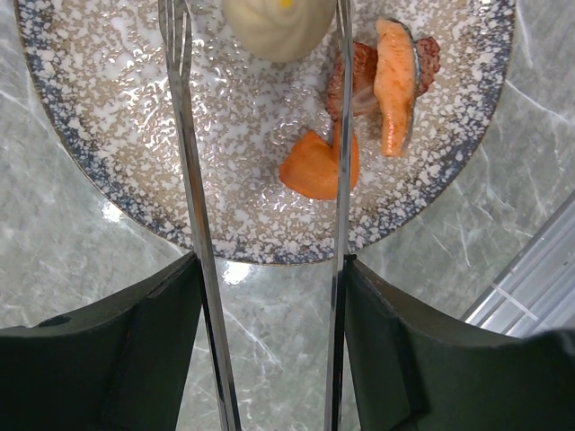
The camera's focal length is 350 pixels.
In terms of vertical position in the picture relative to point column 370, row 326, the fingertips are further up.
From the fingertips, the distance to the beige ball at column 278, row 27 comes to 4.5 inches.
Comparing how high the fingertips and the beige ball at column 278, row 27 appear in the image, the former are lower.
